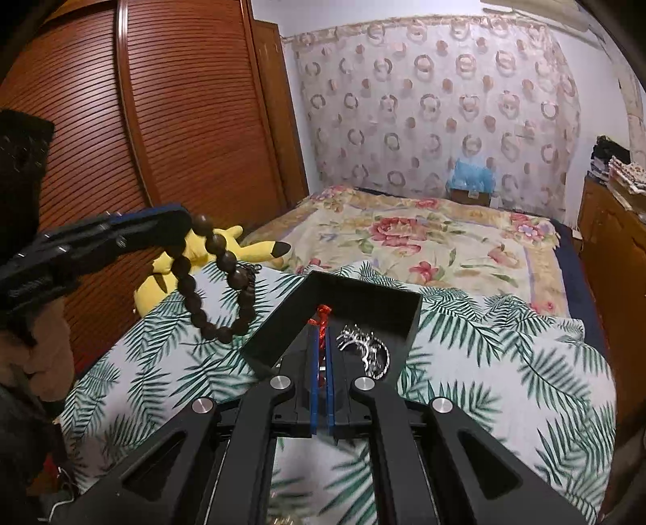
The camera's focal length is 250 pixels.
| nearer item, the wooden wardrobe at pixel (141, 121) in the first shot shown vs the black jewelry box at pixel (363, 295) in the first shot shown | black jewelry box |
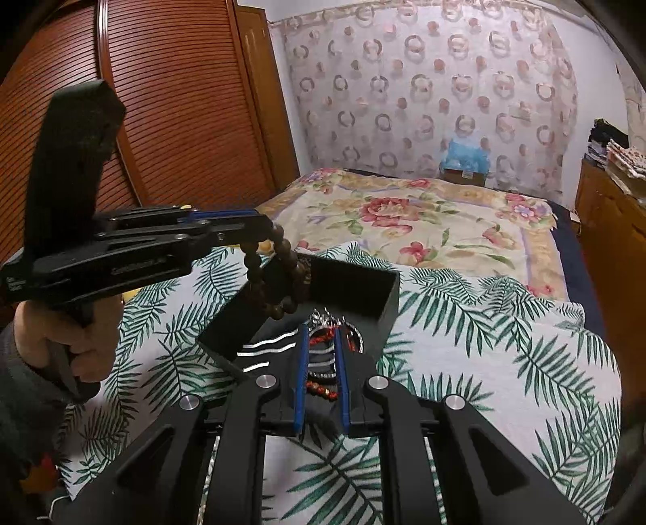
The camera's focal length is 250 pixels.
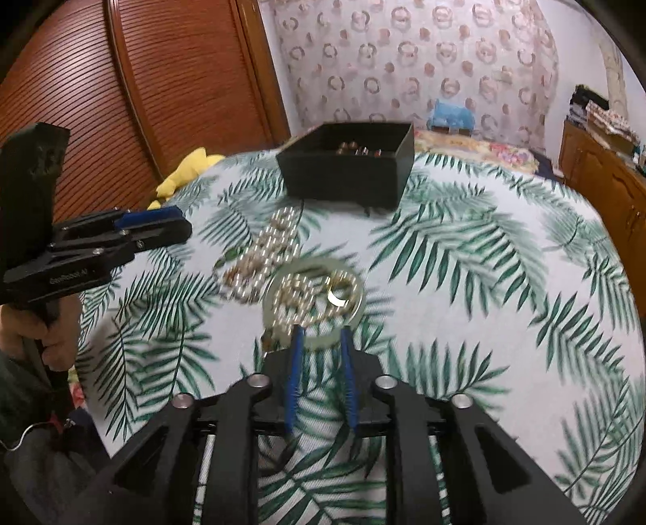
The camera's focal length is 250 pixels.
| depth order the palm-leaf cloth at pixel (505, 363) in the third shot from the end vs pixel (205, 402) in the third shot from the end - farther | palm-leaf cloth at pixel (505, 363) in the third shot from the end |
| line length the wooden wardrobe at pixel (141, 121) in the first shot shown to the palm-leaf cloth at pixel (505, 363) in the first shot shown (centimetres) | 116 |
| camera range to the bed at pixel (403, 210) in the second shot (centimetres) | 99 |
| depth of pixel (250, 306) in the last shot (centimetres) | 18 |
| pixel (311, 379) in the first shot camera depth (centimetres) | 8 |
